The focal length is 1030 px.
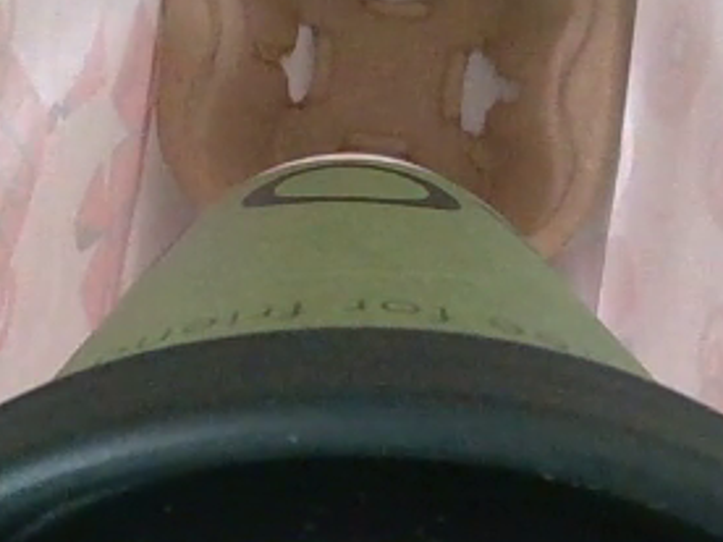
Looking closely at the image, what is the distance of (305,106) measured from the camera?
11.04 inches

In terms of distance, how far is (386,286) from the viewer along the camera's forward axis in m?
0.079

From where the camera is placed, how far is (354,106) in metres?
0.279

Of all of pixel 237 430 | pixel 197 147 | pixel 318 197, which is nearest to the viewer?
pixel 237 430

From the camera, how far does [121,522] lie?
0.197ft

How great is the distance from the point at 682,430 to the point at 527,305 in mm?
28

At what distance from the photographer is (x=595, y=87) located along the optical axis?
264mm

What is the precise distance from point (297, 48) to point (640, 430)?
0.778 feet

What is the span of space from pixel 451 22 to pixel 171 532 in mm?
236

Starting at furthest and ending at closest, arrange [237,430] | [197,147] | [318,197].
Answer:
[197,147], [318,197], [237,430]

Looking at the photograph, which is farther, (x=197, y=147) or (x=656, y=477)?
(x=197, y=147)

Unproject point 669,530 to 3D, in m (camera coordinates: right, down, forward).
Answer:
(0.018, 0.016, 0.061)

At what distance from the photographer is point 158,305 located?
0.085 m

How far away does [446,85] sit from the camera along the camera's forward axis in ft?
0.911

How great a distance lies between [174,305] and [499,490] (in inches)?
1.35

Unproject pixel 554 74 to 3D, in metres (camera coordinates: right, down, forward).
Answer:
(0.049, -0.049, 0.263)

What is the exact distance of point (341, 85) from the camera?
279 mm

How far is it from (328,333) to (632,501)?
0.020 metres

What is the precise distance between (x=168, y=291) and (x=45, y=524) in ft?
0.101

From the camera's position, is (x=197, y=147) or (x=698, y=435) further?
(x=197, y=147)

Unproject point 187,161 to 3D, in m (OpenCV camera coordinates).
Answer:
(-0.046, -0.029, 0.273)

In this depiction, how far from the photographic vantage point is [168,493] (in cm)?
6.1
